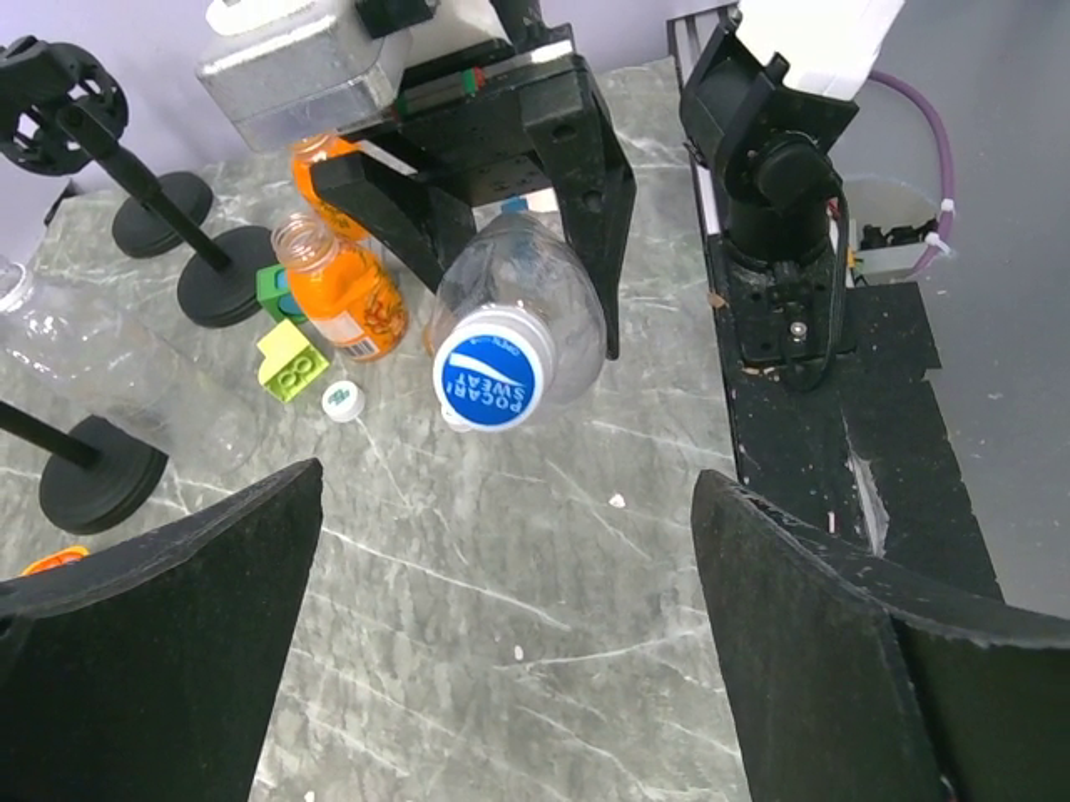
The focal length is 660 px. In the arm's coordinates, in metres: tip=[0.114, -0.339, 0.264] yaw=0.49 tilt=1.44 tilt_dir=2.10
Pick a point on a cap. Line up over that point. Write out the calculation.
Cap: at (495, 360)
Where the gripper would land: (645, 672)
Offset right in the image ≈ -0.004 m
Offset up in the image ≈ 0.033 m
Image right, in the arm's axes = (cos(yaw), sin(yaw)) = (cos(0.49), sin(0.49)) = (0.882, 0.471)
Image up, in the arm's axes = (-sin(yaw), cos(yaw)) = (-0.471, 0.882)
Move = offset right · image right + offset up · image up = -0.004 · (0.882, 0.471) + 0.033 · (-0.471, 0.882) = (-0.019, 0.027) m
Goal = tip + move = (0.114, -0.339) + (-0.019, 0.027) = (0.095, -0.312) m
Length of the move = √((-0.019)² + 0.027²) = 0.033 m
Lined up before the move (within 0.02 m)? 0.033 ≥ 0.02, so no
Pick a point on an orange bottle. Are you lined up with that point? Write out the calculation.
Orange bottle: at (351, 299)
Where the gripper would land: (645, 672)
Offset right in the image ≈ -0.179 m
Offset up in the image ≈ 0.238 m
Image right, in the arm's axes = (cos(yaw), sin(yaw)) = (cos(0.49), sin(0.49)) = (0.882, 0.471)
Image up, in the arm's axes = (-sin(yaw), cos(yaw)) = (-0.471, 0.882)
Move = offset right · image right + offset up · image up = -0.179 · (0.882, 0.471) + 0.238 · (-0.471, 0.882) = (-0.270, 0.126) m
Goal = tip + move = (0.114, -0.339) + (-0.270, 0.126) = (-0.156, -0.213) m
Length of the move = √((-0.270)² + 0.126²) = 0.298 m
Lined up (within 0.02 m)? 0.298 ≥ 0.02, so no
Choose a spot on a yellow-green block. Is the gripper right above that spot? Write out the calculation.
Yellow-green block: at (291, 366)
Where the gripper would land: (645, 672)
Offset right in the image ≈ -0.250 m
Offset up in the image ≈ 0.222 m
Image right, in the arm's axes = (cos(yaw), sin(yaw)) = (cos(0.49), sin(0.49)) = (0.882, 0.471)
Image up, in the arm's axes = (-sin(yaw), cos(yaw)) = (-0.471, 0.882)
Move = offset right · image right + offset up · image up = -0.250 · (0.882, 0.471) + 0.222 · (-0.471, 0.882) = (-0.325, 0.078) m
Goal = tip + move = (0.114, -0.339) + (-0.325, 0.078) = (-0.211, -0.261) m
Length of the move = √((-0.325)² + 0.078²) = 0.334 m
Lined up (within 0.02 m)? 0.334 ≥ 0.02, so no
